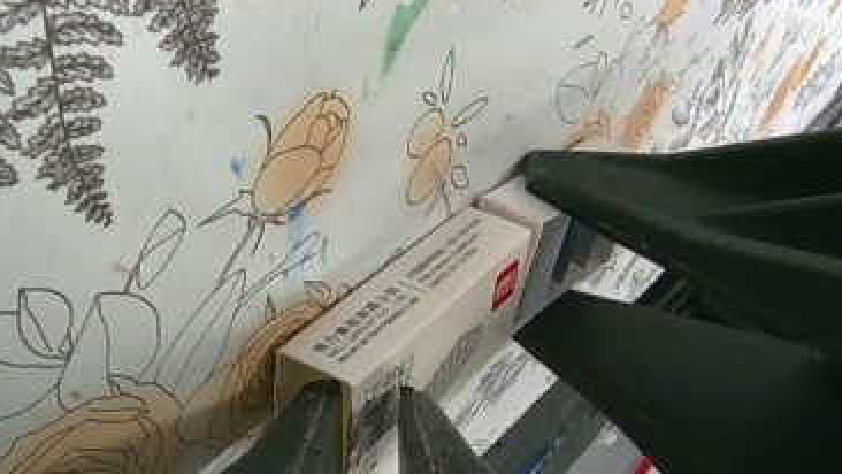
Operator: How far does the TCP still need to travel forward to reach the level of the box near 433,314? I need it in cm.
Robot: Still 1.2 centimetres.
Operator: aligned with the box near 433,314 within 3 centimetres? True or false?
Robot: True.
